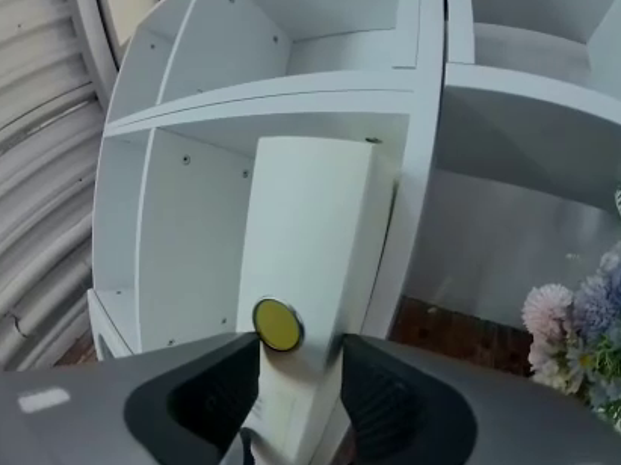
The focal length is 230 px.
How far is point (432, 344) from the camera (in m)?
0.636
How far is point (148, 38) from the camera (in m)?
0.392
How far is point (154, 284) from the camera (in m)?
0.301
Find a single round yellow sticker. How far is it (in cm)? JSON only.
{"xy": [277, 323], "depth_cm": 9.8}
